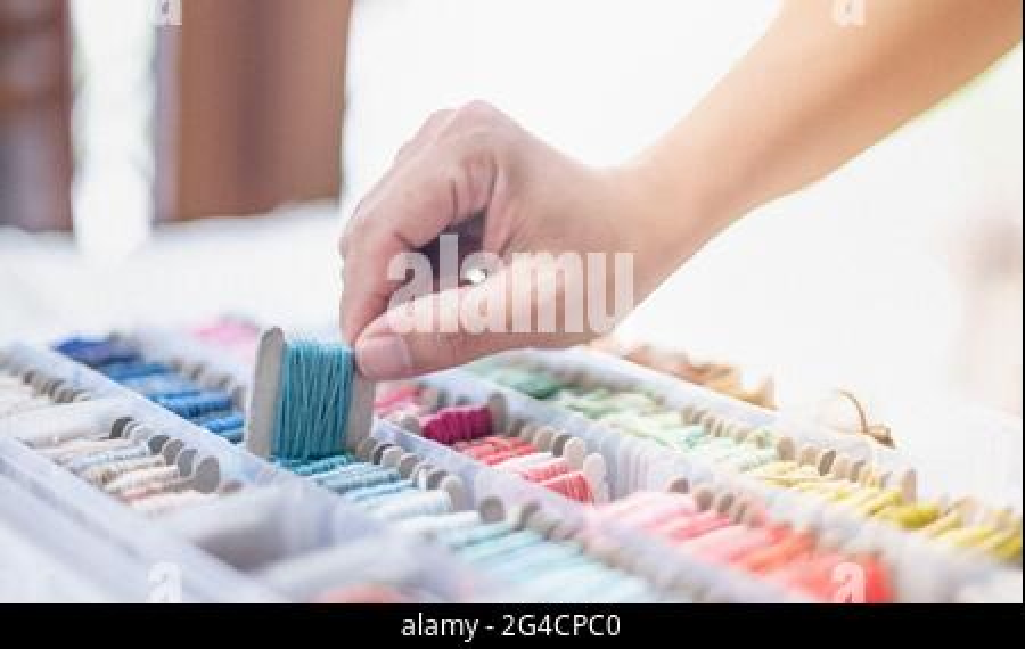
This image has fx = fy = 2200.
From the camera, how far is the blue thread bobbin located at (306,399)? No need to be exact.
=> Close to 638 millimeters.
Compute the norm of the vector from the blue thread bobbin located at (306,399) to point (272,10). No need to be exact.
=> Looks like 130 millimeters.
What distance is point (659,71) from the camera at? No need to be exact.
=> I'd say 697 millimeters.
